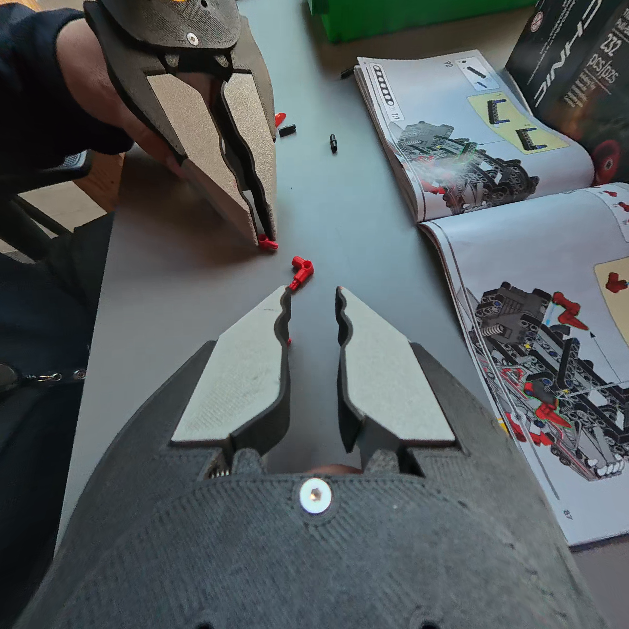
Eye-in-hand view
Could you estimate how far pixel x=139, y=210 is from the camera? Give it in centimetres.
22.2 centimetres
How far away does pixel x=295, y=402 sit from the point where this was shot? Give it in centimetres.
15.3 centimetres
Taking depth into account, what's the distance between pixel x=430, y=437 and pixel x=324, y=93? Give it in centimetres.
32.1 centimetres
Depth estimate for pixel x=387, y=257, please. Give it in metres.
0.186 metres
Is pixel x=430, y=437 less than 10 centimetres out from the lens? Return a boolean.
True
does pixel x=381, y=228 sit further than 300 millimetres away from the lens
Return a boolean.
False
